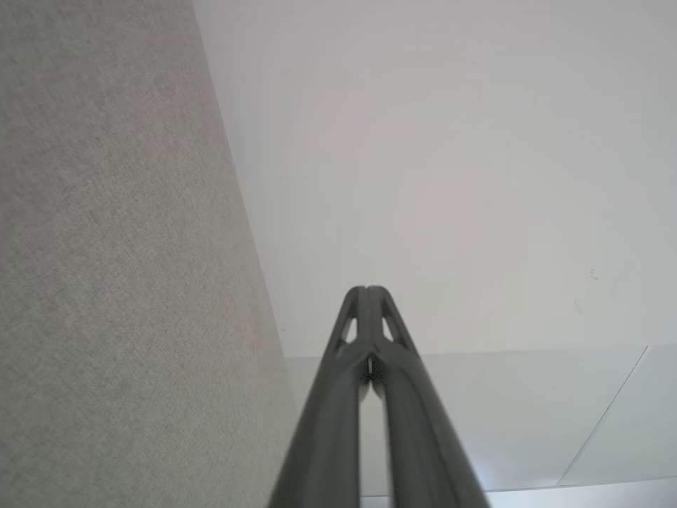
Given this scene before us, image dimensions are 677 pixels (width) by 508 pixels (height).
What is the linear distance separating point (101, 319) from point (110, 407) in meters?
0.050

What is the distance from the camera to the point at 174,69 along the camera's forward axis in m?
0.256

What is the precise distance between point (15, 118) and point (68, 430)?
143mm

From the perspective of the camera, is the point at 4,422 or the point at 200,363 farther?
the point at 200,363

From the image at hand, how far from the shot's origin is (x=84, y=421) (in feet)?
0.594

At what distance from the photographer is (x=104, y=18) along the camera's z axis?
7.51 inches

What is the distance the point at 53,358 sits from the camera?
0.537ft

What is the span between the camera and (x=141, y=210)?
22.1 cm

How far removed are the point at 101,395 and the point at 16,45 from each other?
17.0 centimetres

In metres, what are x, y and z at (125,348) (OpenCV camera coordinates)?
(-0.123, 0.055, 0.208)

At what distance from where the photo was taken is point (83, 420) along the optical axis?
18.0cm

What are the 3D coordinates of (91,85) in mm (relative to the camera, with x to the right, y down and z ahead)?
(-130, -88, 183)

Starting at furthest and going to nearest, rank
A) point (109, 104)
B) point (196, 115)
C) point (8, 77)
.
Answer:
point (196, 115) > point (109, 104) > point (8, 77)

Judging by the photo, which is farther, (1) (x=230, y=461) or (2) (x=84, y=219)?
(1) (x=230, y=461)

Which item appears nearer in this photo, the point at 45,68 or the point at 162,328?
the point at 45,68

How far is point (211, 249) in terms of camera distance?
31.3 centimetres

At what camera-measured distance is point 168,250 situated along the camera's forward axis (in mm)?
249

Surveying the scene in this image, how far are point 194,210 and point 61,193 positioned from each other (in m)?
0.116

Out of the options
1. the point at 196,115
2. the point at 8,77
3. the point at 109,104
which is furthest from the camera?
the point at 196,115

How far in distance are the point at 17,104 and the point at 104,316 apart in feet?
0.352

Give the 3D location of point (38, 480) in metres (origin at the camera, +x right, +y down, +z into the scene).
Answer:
(-0.133, 0.101, 0.157)

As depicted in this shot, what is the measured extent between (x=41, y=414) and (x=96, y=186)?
0.111 m

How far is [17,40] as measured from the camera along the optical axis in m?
0.144
